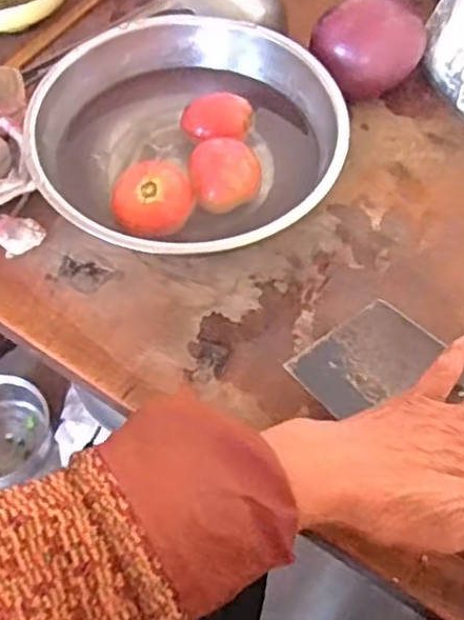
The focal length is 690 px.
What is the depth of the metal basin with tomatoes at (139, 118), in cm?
56.1
